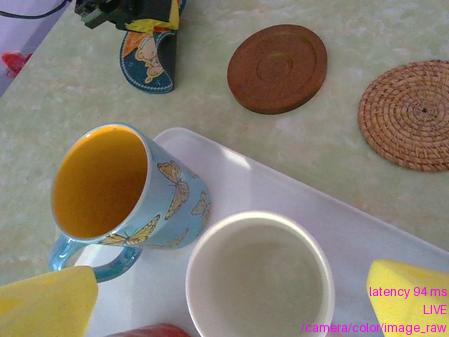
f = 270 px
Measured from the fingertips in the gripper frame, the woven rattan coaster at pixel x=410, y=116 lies 16.3 cm to the right, 1.4 cm up and 17.1 cm forward.
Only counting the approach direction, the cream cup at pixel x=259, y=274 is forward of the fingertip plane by 10.8 cm.
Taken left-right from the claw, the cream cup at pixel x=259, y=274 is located 2.7 cm to the right.
